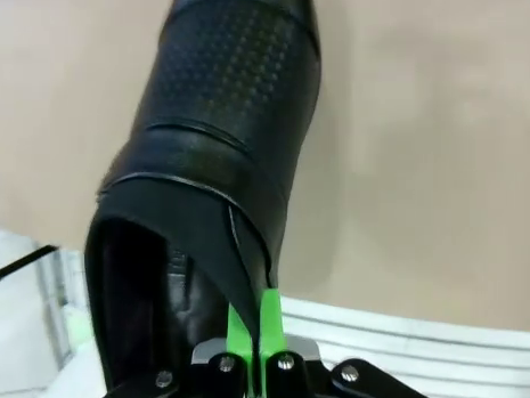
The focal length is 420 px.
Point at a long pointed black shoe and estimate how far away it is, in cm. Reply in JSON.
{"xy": [186, 235], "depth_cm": 13.0}
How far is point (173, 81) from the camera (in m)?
0.16
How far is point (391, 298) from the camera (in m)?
0.32
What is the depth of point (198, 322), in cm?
16.9
